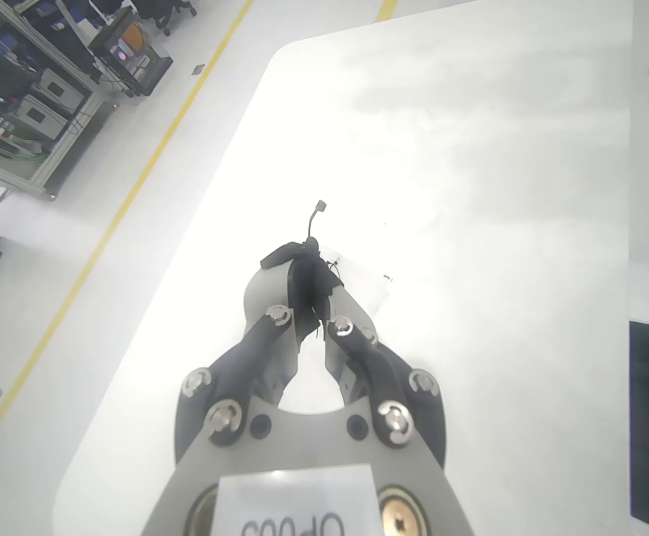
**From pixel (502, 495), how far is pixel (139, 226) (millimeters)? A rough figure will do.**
Looks like 2067 mm.

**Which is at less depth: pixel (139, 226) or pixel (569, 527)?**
I'd say pixel (569, 527).

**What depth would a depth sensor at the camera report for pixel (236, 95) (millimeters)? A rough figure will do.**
Around 1751 mm.

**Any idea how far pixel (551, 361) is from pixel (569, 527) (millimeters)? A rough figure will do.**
122 mm

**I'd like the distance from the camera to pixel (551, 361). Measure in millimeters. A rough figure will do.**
212 mm.

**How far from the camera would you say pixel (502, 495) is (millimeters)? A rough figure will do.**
Approximately 193 mm.

